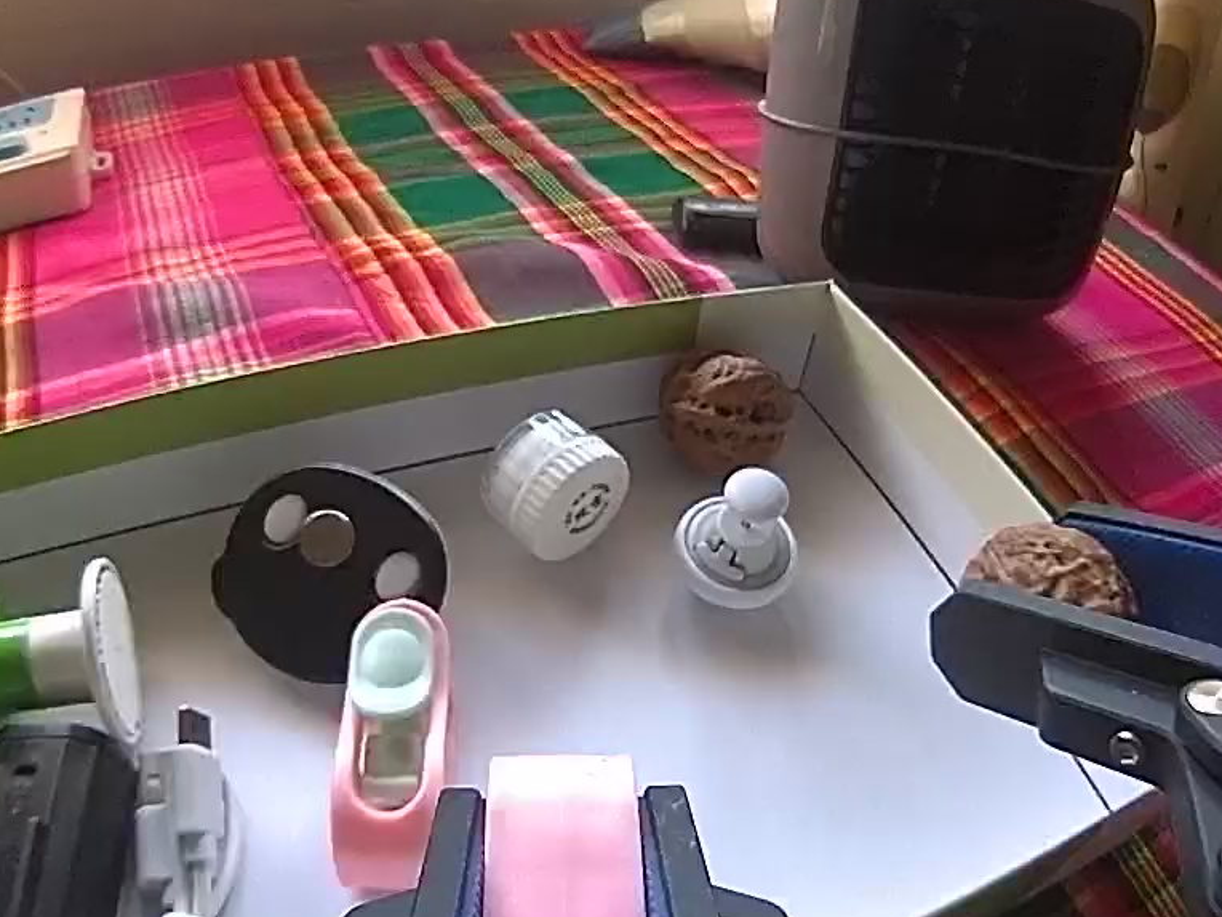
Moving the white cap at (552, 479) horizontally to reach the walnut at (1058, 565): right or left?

right

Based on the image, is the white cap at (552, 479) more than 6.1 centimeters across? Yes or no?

no

